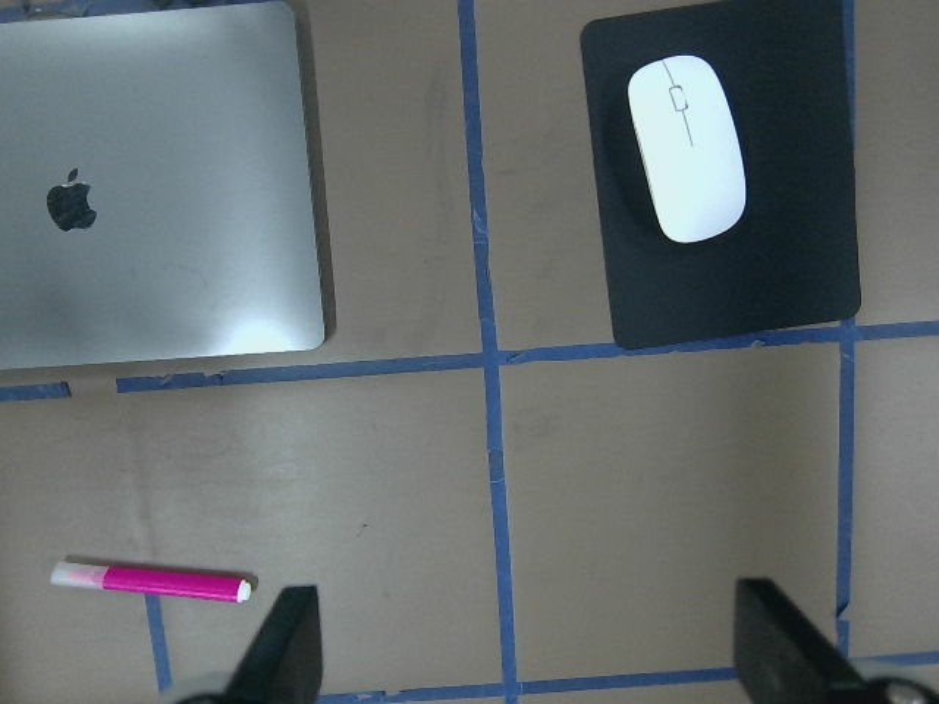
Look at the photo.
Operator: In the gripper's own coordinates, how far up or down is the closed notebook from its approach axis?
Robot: Roughly 13 centimeters up.
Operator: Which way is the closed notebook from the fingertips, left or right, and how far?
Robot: Looks like 21 centimeters to the left.
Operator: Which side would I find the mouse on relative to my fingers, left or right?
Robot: Right.
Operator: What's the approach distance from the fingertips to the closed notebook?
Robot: That'd be 28 centimeters.
